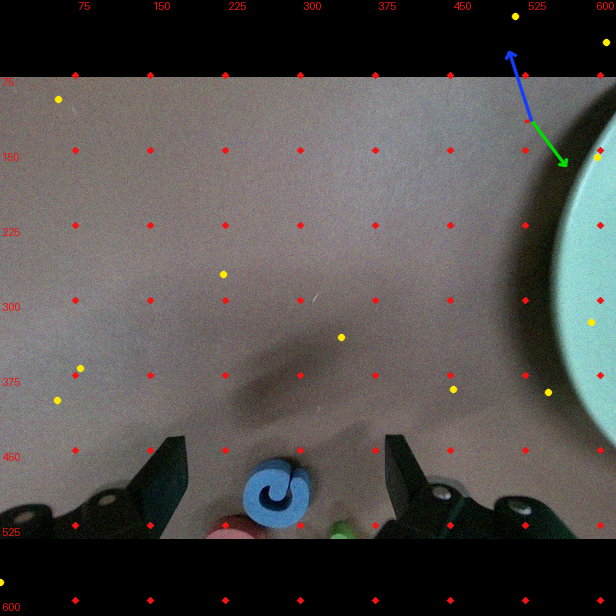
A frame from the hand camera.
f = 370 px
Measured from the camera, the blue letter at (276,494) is 0.176m away.
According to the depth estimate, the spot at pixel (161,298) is 0.171m from the camera.
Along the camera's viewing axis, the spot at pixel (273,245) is 0.165m out.
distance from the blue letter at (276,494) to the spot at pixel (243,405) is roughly 0.045m
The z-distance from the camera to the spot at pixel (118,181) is 0.163m.
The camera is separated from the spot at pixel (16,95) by 0.158m.
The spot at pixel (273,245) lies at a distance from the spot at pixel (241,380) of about 0.065m.
